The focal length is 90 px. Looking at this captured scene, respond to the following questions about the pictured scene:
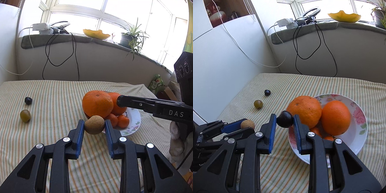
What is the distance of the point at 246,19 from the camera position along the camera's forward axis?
359mm

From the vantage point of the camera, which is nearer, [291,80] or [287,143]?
[287,143]

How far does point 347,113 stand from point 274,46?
579 millimetres

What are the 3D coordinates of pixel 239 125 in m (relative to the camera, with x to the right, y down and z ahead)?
(-0.087, 0.052, 0.139)

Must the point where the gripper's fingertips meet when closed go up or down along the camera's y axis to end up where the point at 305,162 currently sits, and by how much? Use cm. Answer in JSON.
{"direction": "down", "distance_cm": 8.1}

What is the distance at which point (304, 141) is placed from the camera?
0.071 metres

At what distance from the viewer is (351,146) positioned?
0.412 ft

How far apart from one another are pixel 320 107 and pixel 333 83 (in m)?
0.169

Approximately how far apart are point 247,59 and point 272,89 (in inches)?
10.29

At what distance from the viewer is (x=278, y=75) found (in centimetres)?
43.0

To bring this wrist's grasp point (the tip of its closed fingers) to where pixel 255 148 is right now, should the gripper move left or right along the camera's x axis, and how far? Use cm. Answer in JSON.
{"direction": "left", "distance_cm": 1.8}

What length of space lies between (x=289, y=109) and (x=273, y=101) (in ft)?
0.518

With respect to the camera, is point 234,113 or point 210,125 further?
point 234,113

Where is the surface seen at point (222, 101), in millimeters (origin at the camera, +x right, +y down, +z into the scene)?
(-336, 29, 374)

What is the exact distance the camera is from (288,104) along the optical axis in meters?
0.288

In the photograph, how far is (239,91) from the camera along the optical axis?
1.480 feet

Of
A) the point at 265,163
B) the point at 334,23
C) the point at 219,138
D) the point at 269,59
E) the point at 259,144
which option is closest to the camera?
the point at 259,144

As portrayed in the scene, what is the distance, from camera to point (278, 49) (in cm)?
54.9

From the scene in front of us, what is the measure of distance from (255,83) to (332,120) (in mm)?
415

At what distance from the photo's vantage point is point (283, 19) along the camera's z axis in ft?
1.311

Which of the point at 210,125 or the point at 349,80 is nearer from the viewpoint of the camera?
the point at 210,125

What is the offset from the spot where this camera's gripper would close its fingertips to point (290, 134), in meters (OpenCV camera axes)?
(0.011, 0.048, 0.050)

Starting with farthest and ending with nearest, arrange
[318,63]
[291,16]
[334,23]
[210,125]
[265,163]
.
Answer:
[291,16] → [318,63] → [334,23] → [265,163] → [210,125]

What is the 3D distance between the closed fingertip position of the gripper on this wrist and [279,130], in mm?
113

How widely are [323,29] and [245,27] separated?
0.432 metres

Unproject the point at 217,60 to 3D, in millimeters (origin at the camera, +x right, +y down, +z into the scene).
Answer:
(-338, -169, 311)

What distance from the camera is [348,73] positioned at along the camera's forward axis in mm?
428
